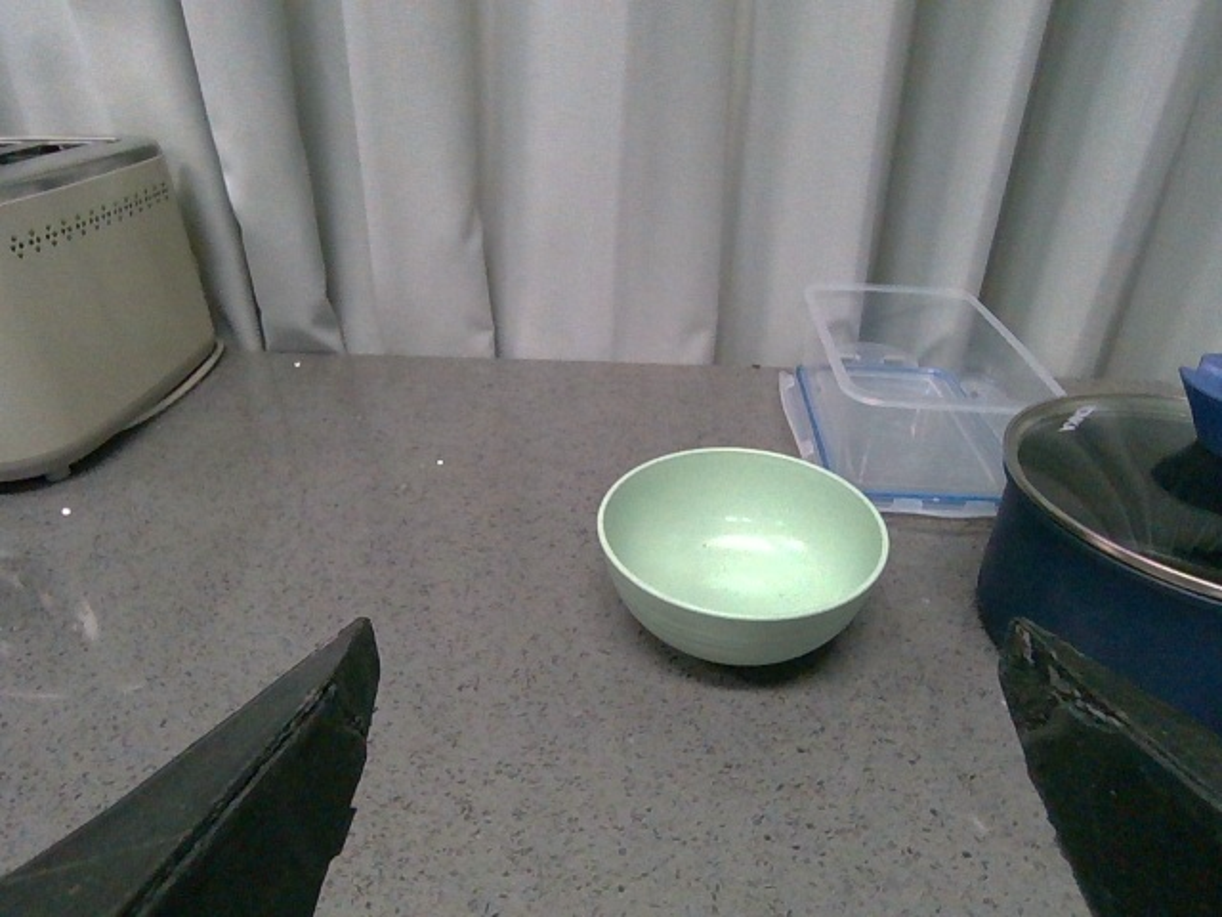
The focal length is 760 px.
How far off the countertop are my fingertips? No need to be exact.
about 0.19 m
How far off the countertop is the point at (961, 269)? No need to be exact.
about 0.09 m
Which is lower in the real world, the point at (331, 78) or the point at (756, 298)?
the point at (756, 298)
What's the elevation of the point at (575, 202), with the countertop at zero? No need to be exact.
about 0.14 m
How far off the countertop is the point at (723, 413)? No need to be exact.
about 0.00 m
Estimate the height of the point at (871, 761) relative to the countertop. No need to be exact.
about 0.00 m
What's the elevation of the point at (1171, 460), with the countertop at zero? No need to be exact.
about 0.09 m
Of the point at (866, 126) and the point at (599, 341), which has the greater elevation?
the point at (866, 126)
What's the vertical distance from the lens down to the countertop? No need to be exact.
about 0.27 m
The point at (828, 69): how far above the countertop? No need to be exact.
about 0.23 m
